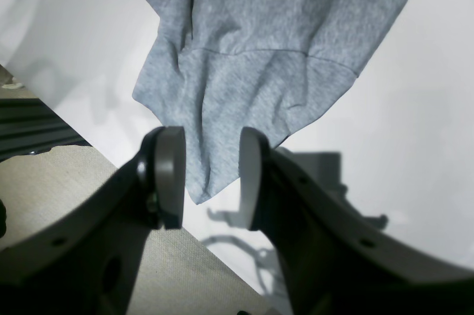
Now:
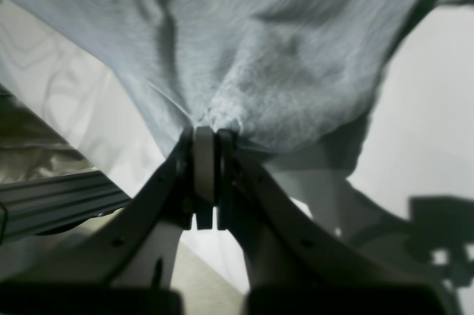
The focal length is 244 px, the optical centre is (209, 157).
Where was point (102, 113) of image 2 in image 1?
[49, 24]
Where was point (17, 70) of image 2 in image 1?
out of view
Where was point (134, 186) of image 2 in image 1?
[91, 128]
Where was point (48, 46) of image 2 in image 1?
out of view
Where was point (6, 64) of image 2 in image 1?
out of view
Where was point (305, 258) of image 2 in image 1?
on the gripper
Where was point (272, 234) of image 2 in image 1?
on the gripper
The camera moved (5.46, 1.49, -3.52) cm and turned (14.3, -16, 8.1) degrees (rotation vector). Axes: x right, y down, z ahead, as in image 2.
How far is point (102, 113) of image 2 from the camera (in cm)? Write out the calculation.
In image 1: (49, 24)
Lens distortion: small
Without the rotation = (49, 24) rotated by (-14.3, 16, -8.1) degrees = (132, 120)
Disparity in x = 132 - 102 = 30 px
Pixels from centre = 132 - 209 = -77 px
Depth = (focal length × move right - pixels from centre × move ahead) / disparity = (244 × 5.46 - (-77) × (-3.52)) / 30 = (1332.24 - 271.04) / 30 = 1061.2 / 30 = 35.4 cm
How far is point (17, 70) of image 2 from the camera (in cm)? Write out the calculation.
In image 1: out of view, so can't triangulate
Estimated depth ≈ 45.4 cm
